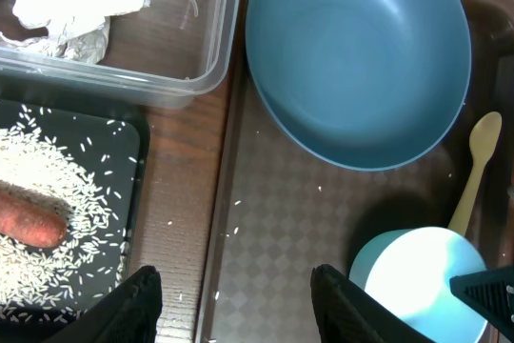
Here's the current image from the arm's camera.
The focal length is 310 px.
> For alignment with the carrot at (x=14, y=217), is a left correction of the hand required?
yep
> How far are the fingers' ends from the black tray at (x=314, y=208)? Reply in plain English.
The fingertips are 20.5 cm from the black tray at (x=314, y=208).
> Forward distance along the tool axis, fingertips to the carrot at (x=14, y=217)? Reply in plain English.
Roughly 10.5 cm.
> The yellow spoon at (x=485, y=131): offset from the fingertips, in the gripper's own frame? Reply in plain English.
Measured from the fingertips in gripper coordinates, the yellow spoon at (x=485, y=131) lies 26.0 cm right, 2.9 cm down and 23.1 cm forward.
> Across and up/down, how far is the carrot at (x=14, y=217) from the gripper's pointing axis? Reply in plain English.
In the gripper's frame, pointing the fingers straight at the carrot at (x=14, y=217) calls for a shift of 15.0 cm left and 4.9 cm down.
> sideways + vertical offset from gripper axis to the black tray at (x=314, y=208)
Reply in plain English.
To line the gripper up with the black tray at (x=314, y=208) in its own frame, it should move 7.5 cm right and 8.3 cm down.
